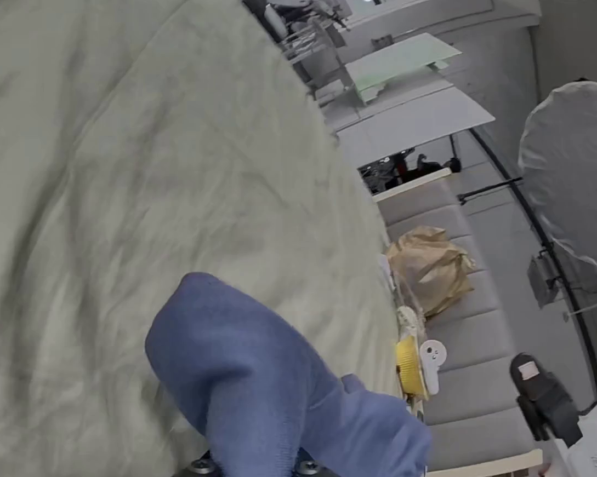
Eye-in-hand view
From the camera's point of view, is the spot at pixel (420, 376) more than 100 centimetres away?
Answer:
no
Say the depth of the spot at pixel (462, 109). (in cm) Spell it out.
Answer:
two hundred seventy-nine centimetres
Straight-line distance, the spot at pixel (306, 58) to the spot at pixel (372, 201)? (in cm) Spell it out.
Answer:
four hundred sixty-three centimetres
